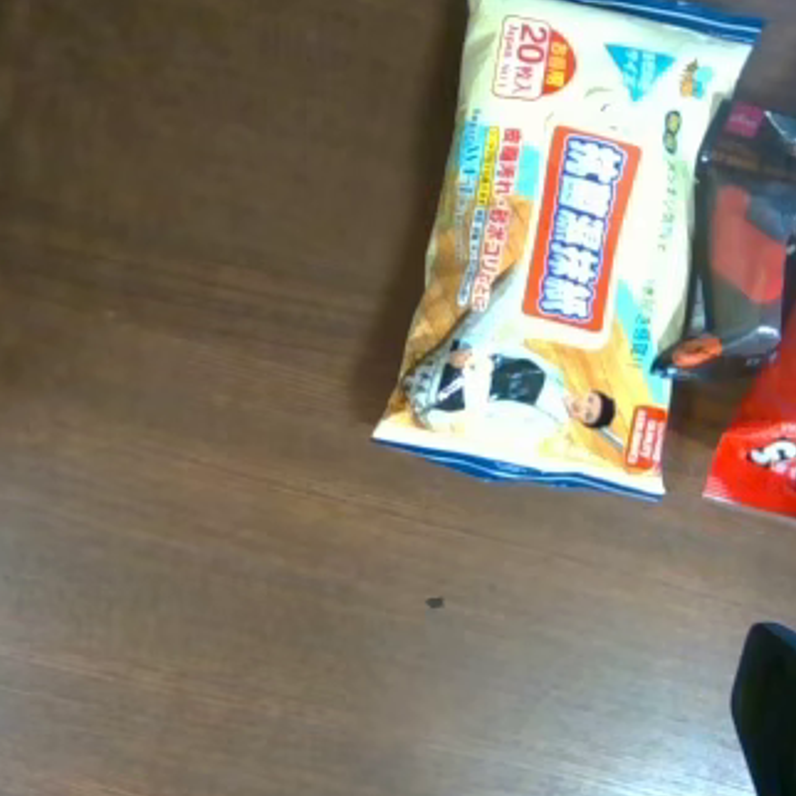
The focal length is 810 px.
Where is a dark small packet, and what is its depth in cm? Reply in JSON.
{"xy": [787, 174], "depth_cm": 35.8}
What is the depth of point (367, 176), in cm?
38.1
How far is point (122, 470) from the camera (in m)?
0.38
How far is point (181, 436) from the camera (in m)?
0.38
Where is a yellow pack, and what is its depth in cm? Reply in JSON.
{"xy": [601, 67], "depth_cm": 35.1}
